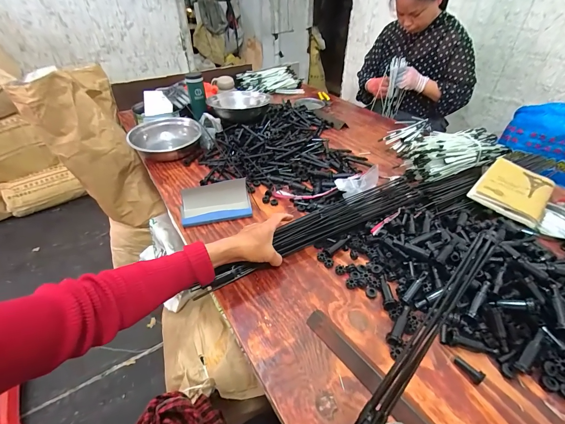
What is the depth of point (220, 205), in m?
0.652
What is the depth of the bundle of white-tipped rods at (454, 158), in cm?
79.4
